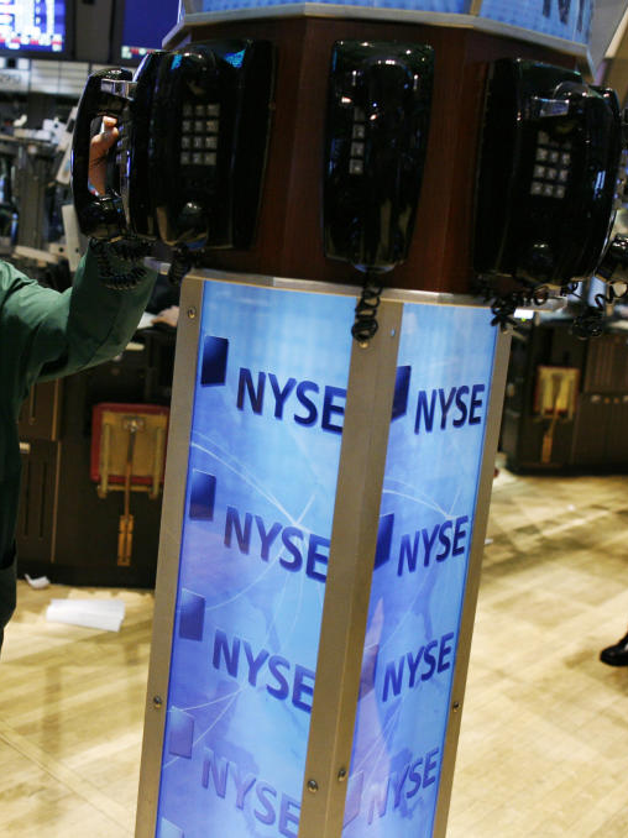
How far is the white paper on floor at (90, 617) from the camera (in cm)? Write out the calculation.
Endpoints: (45, 609), (124, 616)
True size: about 34.0 cm
Apparent size = sqrt((124 - 45)^2 + (616 - 609)^2) = 79 px
Focal length: about 930 px
Distance from the camera = focal length * true size / apparent size = 930 * 34.0 / 79 = 400.3 cm
